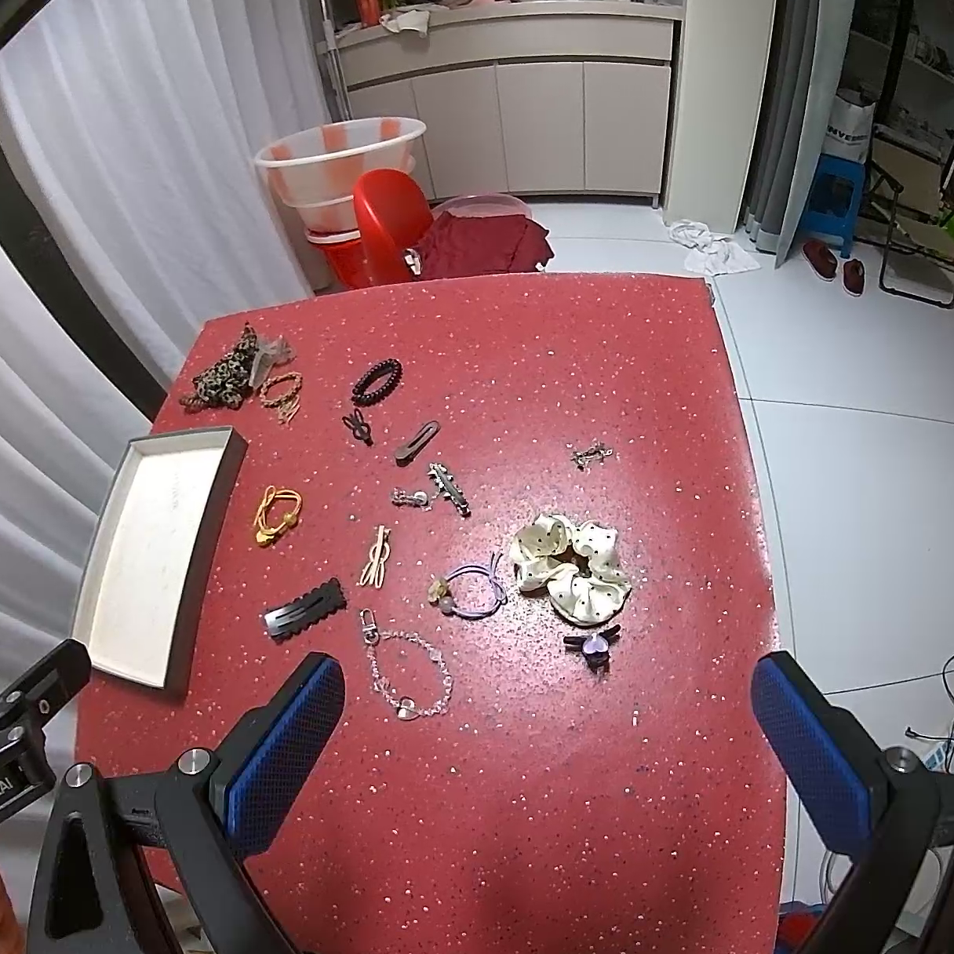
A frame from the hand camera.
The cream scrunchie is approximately 6.8 centimeters in width.
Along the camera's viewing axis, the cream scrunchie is 36.7 centimeters out.
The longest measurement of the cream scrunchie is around 9.8 centimeters.
